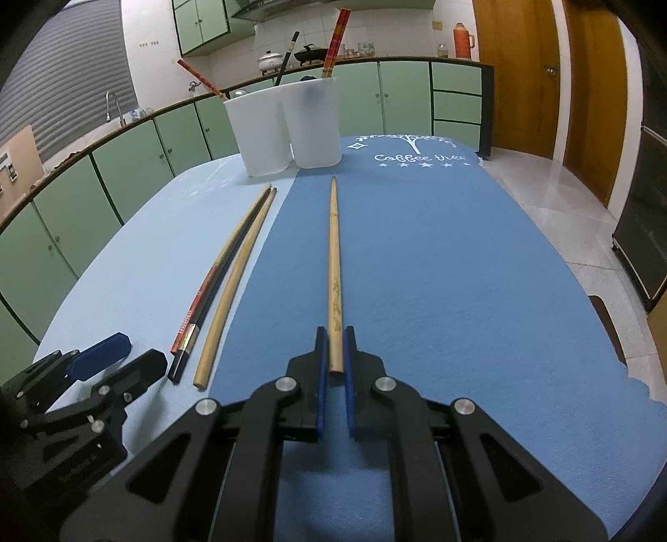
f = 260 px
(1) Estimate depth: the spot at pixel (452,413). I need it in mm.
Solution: 62 millimeters.
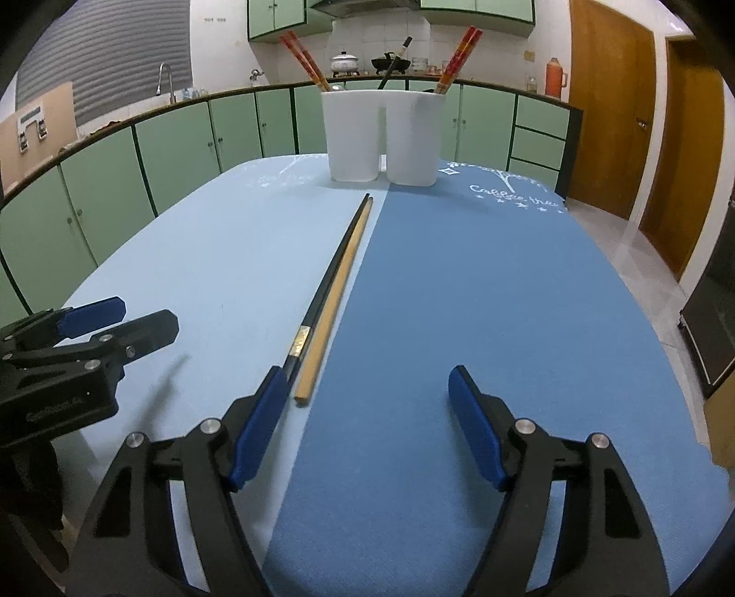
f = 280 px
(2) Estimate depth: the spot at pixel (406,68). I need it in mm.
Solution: 1596 millimeters.
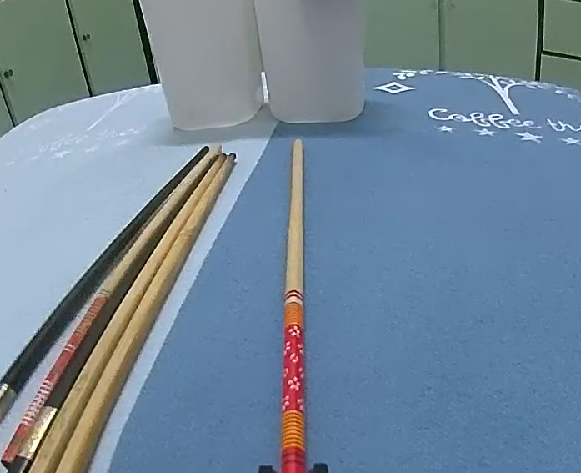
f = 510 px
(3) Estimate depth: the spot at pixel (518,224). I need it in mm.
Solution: 215 millimeters.
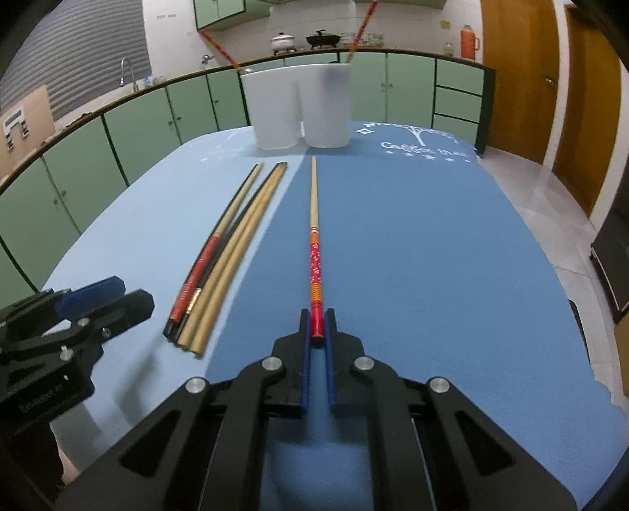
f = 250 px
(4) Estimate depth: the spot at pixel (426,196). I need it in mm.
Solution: 213 millimeters.
